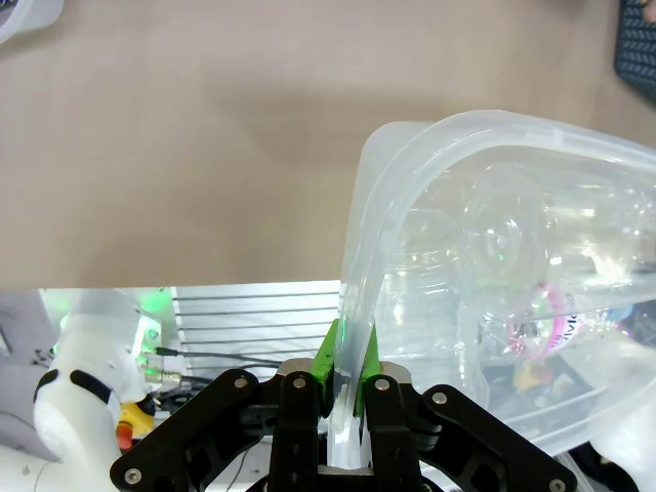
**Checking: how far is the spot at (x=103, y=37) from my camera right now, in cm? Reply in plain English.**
Seen from the camera, the spot at (x=103, y=37) lies at a depth of 25.0 centimetres.

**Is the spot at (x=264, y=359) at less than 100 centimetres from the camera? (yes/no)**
yes

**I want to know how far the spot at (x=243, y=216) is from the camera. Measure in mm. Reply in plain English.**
The spot at (x=243, y=216) has a depth from the camera of 359 millimetres.

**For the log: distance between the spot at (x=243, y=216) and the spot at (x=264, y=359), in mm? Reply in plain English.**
The direct distance between the spot at (x=243, y=216) and the spot at (x=264, y=359) works out to 353 millimetres.

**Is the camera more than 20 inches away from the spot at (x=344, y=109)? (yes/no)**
no

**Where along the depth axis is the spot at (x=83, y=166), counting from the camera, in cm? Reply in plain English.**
The spot at (x=83, y=166) is at a depth of 30.0 centimetres.

